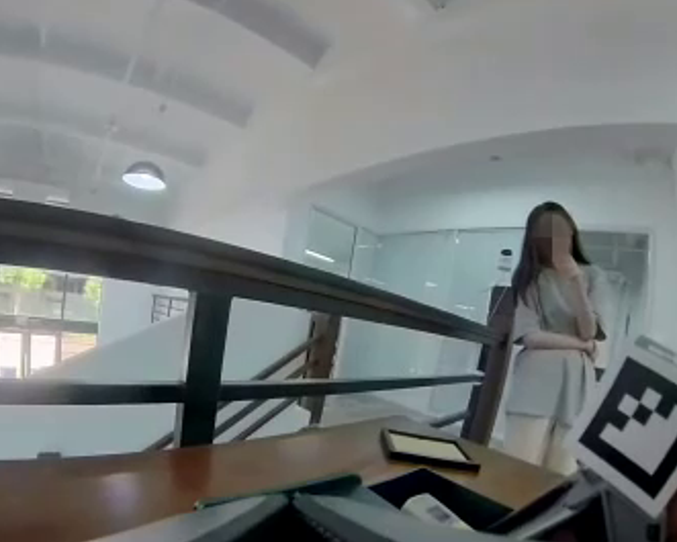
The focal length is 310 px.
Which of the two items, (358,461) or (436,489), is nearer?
(436,489)

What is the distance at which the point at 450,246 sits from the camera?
13.210 ft

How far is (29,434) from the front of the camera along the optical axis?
3.435ft

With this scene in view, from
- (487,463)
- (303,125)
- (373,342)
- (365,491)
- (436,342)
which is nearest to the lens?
(365,491)

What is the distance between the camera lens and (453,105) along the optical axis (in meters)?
2.082

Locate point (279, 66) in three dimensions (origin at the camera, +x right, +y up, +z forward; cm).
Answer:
(-58.7, 237.8, 337.4)

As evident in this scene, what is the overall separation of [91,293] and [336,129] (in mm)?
5839

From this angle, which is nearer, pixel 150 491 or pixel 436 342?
pixel 150 491

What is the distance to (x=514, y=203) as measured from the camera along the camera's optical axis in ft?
11.587

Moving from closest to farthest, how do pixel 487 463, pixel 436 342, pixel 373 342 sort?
pixel 487 463 → pixel 436 342 → pixel 373 342

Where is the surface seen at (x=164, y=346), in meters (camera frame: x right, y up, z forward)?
(-1.042, -0.424, 1.630)

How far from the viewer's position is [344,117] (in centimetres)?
282.3

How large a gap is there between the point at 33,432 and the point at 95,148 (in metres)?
4.874

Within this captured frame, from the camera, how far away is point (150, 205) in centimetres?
556.0

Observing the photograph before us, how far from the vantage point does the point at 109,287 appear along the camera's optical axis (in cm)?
548.5

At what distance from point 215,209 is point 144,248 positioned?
444.3cm

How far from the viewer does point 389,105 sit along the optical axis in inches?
97.51

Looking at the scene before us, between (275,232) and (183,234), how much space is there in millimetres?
3372

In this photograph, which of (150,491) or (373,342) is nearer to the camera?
(150,491)

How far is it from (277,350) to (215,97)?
140.79 inches

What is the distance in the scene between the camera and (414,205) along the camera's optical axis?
4.431 m

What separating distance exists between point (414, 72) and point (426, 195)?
6.937ft

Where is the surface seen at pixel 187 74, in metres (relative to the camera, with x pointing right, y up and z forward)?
(-1.710, 2.508, 3.380)
